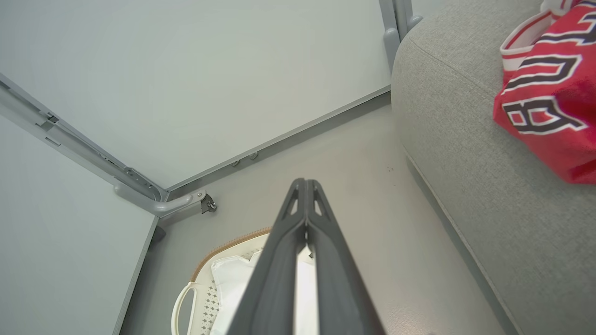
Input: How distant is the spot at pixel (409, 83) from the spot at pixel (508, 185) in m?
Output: 0.203
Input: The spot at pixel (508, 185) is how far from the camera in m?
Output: 0.199
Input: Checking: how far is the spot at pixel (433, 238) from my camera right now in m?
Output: 0.451
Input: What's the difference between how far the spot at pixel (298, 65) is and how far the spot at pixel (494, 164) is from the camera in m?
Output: 0.424
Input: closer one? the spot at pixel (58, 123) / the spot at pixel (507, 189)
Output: spot at pixel (507, 189)
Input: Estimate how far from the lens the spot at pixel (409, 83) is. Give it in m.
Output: 0.344
